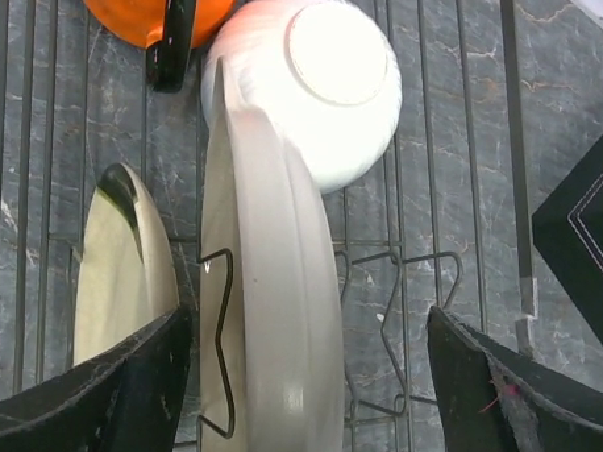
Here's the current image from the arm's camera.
In the depth comparison of the smaller cream plate at 120,281 and the larger plate at 278,367, the closer one is the larger plate.
Relative to the camera, the point at 91,430 sits at a depth of 3.2 in.
Between the point at 336,347 and the point at 7,116, the one more in the foreground is the point at 336,347.
From the viewpoint of this photo, the point at 452,332 is 4.8 in away.
The depth of the point at 602,353 is 16.4 in.
